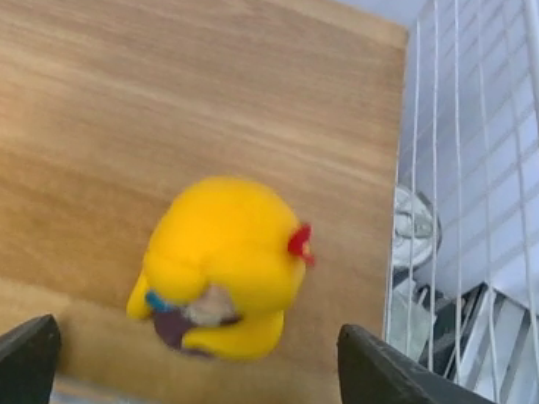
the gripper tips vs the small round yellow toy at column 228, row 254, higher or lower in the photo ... Lower.
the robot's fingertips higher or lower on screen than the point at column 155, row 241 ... Lower.
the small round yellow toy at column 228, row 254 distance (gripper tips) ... 39 millimeters.
